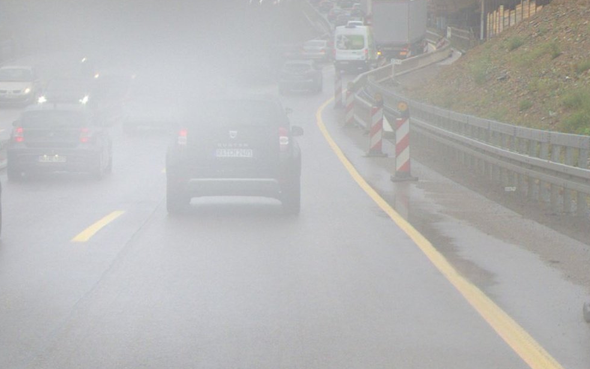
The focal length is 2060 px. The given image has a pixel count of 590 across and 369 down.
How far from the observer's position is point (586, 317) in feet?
49.3

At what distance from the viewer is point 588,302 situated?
15.0 meters

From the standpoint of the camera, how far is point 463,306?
1513cm

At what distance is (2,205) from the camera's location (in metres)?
21.7

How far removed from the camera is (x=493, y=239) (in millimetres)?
15125
